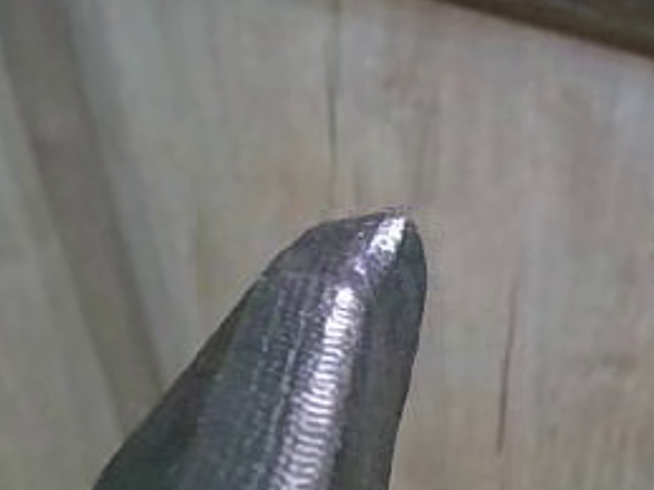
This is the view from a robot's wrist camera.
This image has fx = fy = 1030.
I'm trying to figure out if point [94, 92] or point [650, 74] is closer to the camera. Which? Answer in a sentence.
In the comparison between point [94, 92] and point [650, 74], the closer to the camera is point [650, 74].
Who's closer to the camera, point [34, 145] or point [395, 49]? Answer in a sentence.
Between point [34, 145] and point [395, 49], the one more in the foreground is point [395, 49].
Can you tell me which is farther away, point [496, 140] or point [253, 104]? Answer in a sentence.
Between point [253, 104] and point [496, 140], the one that lies farther from the camera is point [253, 104].
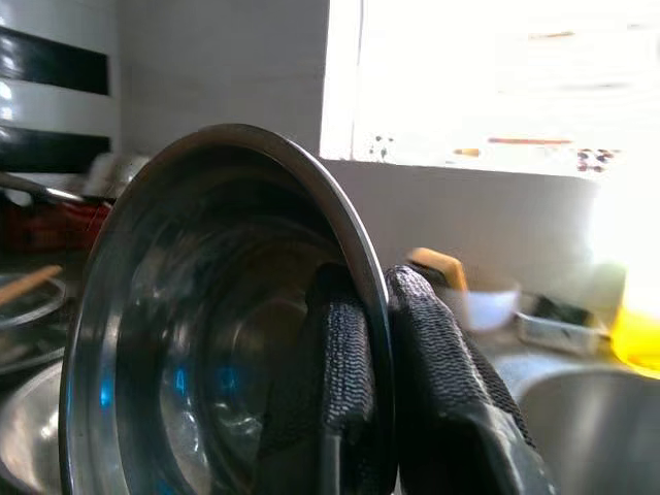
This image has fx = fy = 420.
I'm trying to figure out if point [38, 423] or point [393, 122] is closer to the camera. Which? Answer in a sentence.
In the comparison between point [38, 423] and point [393, 122], the closer to the camera is point [38, 423].
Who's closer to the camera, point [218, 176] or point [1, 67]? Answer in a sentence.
Between point [218, 176] and point [1, 67], the one more in the foreground is point [218, 176].
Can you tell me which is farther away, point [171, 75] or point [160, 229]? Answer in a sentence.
Between point [160, 229] and point [171, 75], the one that lies farther from the camera is point [171, 75].
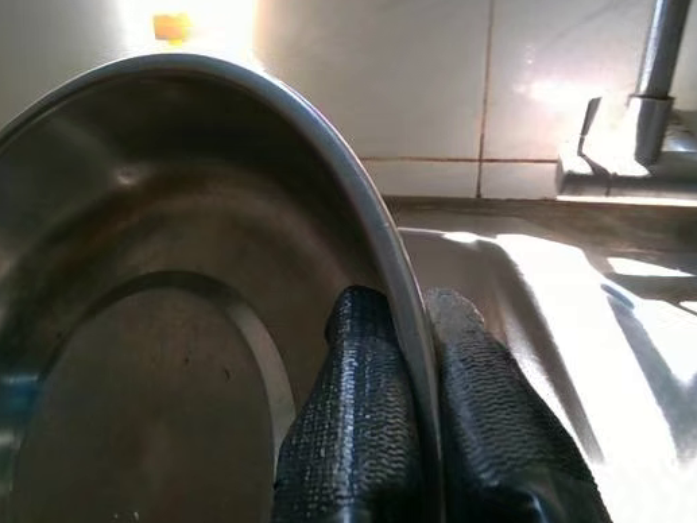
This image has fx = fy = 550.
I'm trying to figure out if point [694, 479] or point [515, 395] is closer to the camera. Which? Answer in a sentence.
In the comparison between point [694, 479] and point [515, 395], the closer to the camera is point [515, 395].
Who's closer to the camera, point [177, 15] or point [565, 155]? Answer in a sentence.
Between point [177, 15] and point [565, 155], the one more in the foreground is point [565, 155].
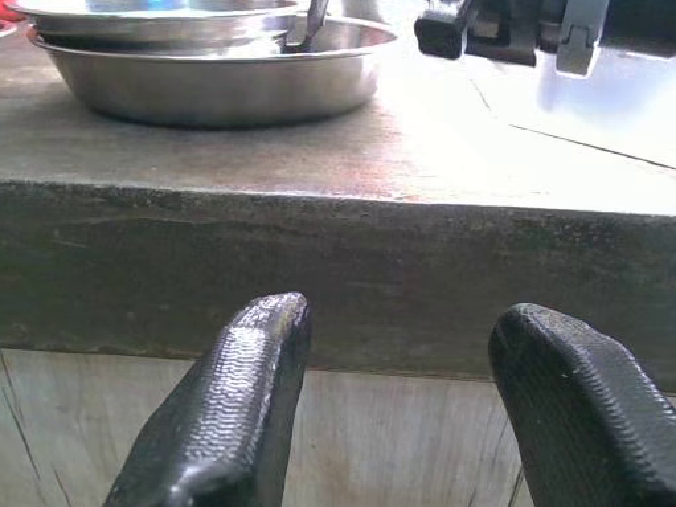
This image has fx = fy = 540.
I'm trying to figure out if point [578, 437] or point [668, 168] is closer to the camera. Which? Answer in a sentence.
In the comparison between point [578, 437] and point [668, 168], the closer to the camera is point [578, 437].
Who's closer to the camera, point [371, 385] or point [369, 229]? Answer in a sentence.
Between point [371, 385] and point [369, 229], the one more in the foreground is point [369, 229].
